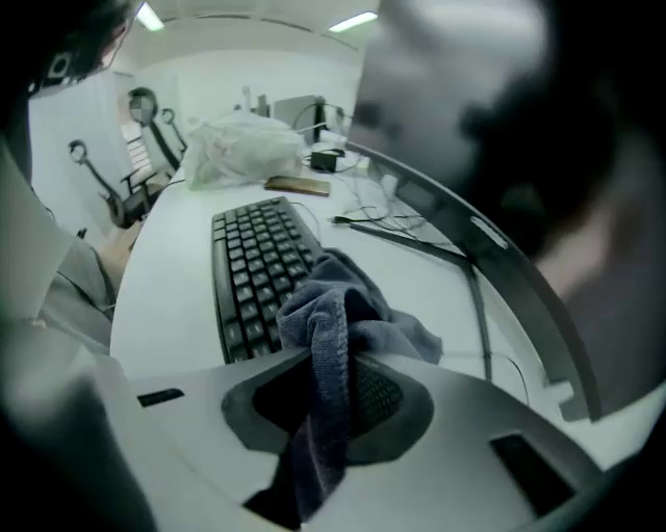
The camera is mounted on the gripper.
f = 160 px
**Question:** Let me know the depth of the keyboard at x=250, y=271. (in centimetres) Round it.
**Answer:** 15 cm.

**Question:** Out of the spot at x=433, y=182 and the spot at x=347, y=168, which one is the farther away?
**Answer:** The spot at x=347, y=168.

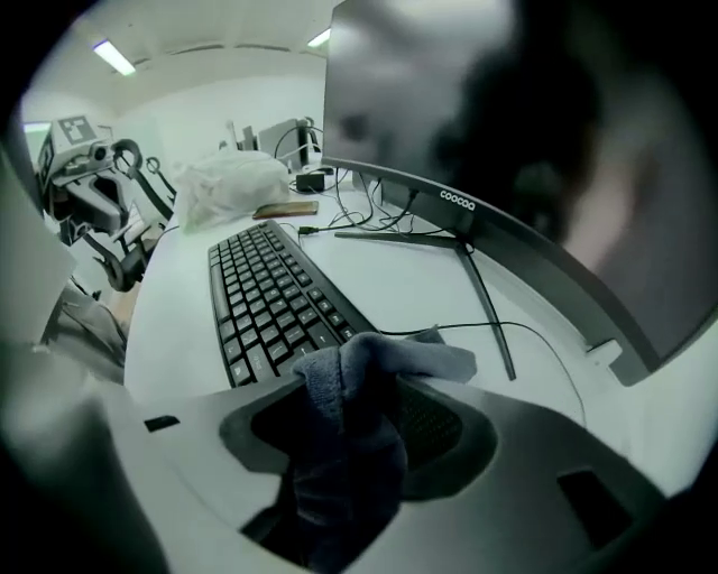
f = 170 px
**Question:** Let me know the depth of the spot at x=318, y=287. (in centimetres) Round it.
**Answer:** 18 cm.

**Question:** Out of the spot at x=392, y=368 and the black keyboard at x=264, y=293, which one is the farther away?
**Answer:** The black keyboard at x=264, y=293.

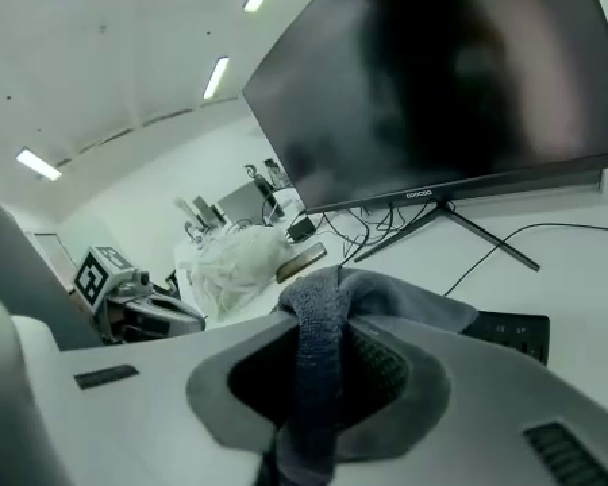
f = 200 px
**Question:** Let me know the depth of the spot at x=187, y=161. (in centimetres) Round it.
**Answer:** 354 cm.

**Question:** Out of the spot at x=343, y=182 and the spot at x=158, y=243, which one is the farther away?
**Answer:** The spot at x=158, y=243.

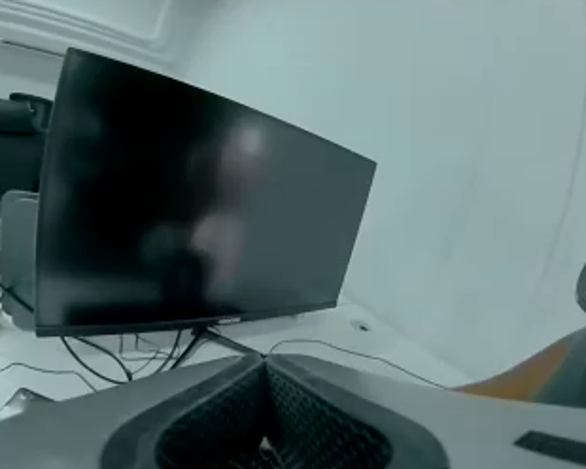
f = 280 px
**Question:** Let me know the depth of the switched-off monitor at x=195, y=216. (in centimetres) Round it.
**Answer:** 39 cm.

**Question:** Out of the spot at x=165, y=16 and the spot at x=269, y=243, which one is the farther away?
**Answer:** The spot at x=165, y=16.

